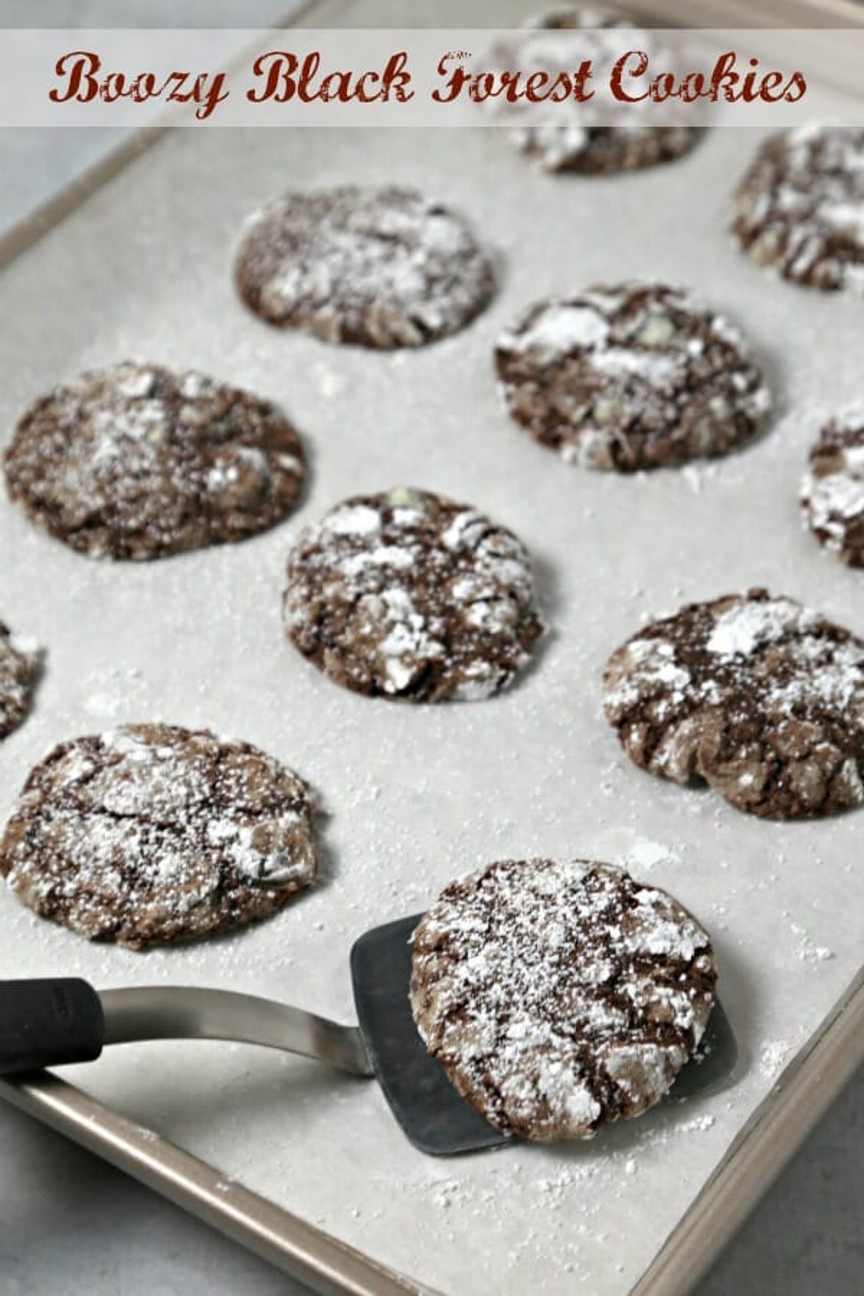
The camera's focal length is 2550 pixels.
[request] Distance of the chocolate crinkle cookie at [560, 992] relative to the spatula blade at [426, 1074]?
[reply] around 1.5 inches
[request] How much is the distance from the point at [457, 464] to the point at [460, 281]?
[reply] around 2.8 inches
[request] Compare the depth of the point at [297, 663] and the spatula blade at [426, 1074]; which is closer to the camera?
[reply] the spatula blade at [426, 1074]
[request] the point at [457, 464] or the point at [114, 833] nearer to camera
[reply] the point at [114, 833]
